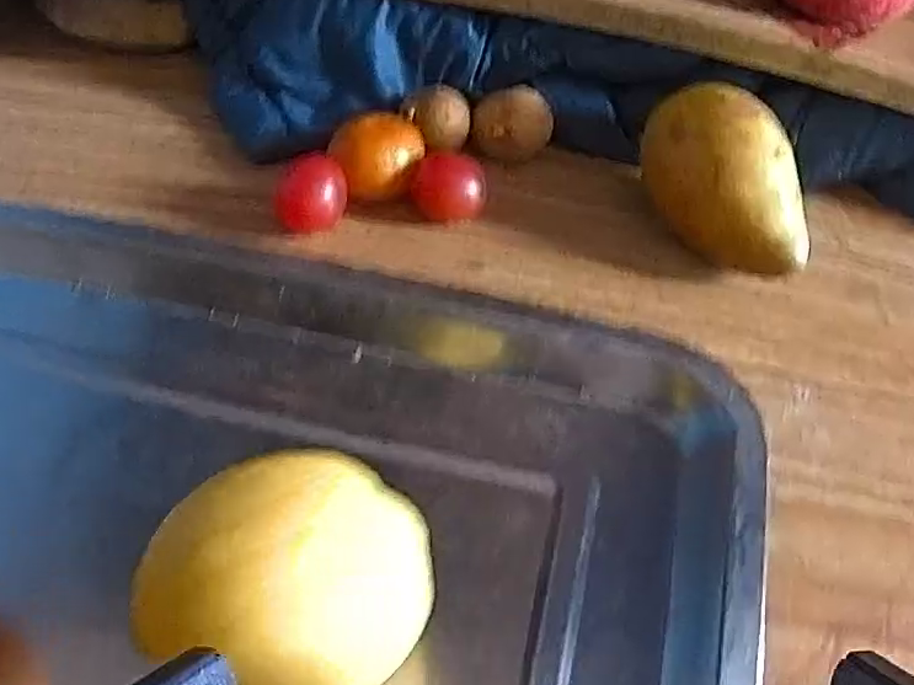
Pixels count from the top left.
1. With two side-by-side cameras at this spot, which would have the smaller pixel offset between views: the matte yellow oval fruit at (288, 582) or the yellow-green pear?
the yellow-green pear
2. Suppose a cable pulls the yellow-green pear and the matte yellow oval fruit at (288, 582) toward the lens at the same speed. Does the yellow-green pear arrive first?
no
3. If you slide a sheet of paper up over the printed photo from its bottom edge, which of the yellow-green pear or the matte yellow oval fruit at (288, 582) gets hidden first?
the matte yellow oval fruit
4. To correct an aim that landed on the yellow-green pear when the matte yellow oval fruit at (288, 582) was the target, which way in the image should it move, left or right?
left
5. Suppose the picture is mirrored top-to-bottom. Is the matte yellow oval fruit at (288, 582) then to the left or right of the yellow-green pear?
left
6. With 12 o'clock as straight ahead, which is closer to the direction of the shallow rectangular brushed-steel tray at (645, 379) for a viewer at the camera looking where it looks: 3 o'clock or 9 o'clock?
3 o'clock
